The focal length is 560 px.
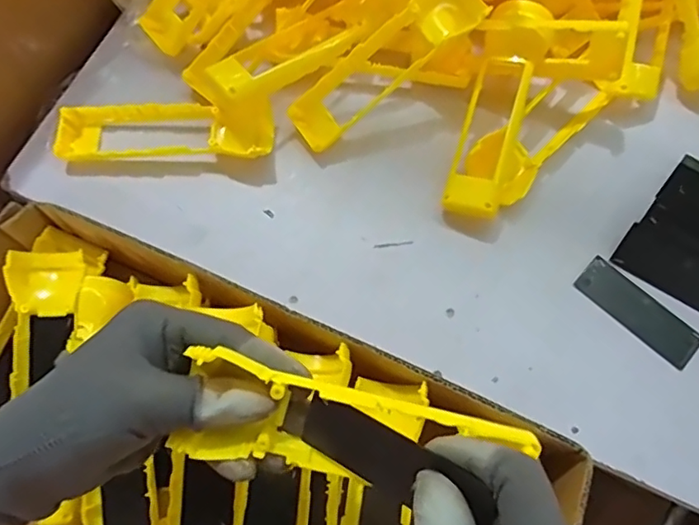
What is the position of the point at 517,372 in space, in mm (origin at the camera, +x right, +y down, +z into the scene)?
(118, 77, 385)

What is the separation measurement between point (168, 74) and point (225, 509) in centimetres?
34.6

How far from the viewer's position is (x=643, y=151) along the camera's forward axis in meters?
0.430

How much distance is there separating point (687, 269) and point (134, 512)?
0.418 m

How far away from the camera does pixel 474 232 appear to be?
415 millimetres

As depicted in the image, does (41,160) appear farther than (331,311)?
Yes

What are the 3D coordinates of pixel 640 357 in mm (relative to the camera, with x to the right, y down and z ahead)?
(205, 67, 382)

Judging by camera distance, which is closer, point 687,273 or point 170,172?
point 687,273

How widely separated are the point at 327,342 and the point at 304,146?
16.7 centimetres

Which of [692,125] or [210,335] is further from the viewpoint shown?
[692,125]

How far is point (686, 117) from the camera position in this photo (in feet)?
1.440

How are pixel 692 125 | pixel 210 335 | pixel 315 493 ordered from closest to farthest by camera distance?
pixel 210 335
pixel 315 493
pixel 692 125

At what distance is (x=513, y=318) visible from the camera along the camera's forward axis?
1.303 ft

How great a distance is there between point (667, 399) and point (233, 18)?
43.5cm

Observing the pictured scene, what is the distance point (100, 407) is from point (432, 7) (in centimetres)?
34.0

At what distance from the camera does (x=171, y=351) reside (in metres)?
0.255

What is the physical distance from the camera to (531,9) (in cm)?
41.2

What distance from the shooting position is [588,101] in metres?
0.447

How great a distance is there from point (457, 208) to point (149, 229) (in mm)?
239

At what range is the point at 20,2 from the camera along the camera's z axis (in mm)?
423

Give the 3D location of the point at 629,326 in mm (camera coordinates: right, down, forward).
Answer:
(200, 46, 388)

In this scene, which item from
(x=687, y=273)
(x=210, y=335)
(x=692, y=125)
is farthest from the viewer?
(x=692, y=125)

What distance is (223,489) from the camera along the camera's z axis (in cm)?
34.3
